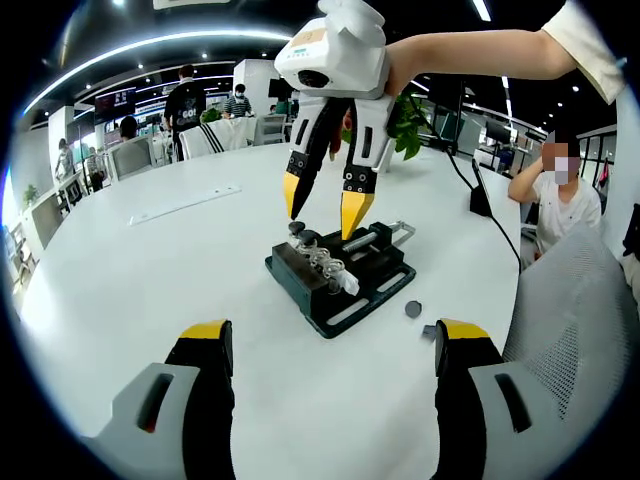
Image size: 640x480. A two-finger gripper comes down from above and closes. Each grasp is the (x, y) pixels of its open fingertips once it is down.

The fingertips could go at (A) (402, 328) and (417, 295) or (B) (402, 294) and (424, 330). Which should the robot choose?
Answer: A

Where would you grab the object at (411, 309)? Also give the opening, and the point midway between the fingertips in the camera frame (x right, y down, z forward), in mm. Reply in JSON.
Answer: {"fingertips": [[403, 328], [420, 297]], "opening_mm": 53, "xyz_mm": [91, 86, 206]}

